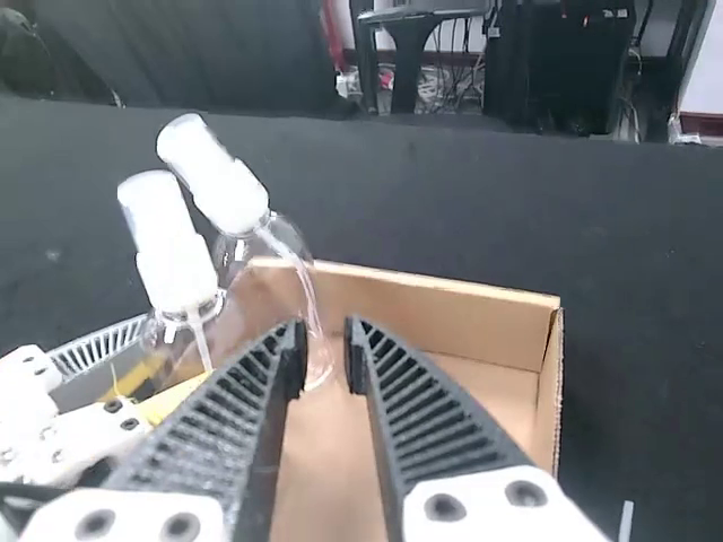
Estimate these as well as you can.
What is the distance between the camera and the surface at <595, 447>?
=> approximately 22.1 centimeters
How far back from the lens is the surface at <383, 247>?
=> approximately 33.1 centimeters
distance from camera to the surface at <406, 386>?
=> approximately 10.8 centimeters
